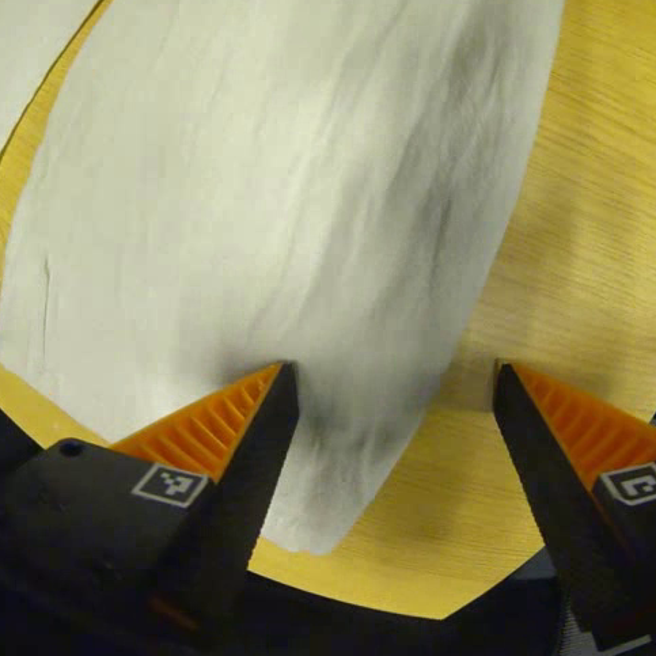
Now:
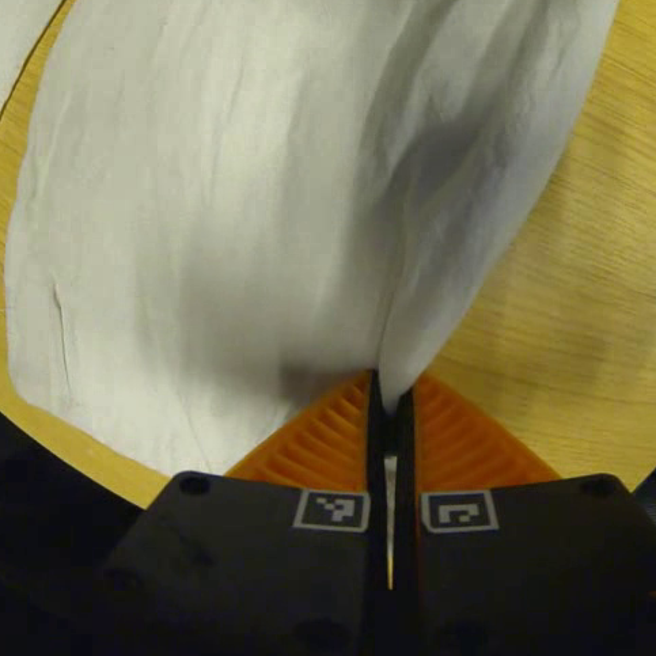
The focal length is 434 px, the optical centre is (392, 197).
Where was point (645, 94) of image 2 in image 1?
[590, 114]
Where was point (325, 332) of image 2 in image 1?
[284, 325]
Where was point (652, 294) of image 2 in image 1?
[603, 307]
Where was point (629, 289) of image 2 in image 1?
[578, 301]
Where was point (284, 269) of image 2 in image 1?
[254, 266]
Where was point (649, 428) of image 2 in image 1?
hidden
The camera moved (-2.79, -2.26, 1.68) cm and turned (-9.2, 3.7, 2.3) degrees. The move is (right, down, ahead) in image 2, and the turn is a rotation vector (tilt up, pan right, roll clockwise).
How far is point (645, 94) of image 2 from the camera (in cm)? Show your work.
Same point in image 1: (590, 114)
Lens distortion: too large to triangulate
Depth ≈ 14.2 cm
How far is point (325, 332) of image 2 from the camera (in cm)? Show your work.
Same point in image 1: (284, 325)
Lens distortion: too large to triangulate
Depth ≈ 15.3 cm
